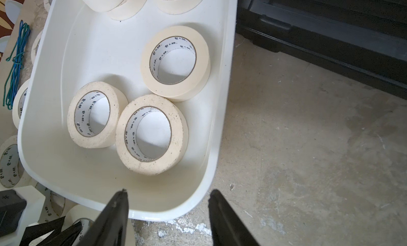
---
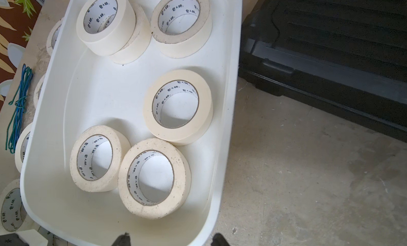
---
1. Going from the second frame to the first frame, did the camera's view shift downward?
yes
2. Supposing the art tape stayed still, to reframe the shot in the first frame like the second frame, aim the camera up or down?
up
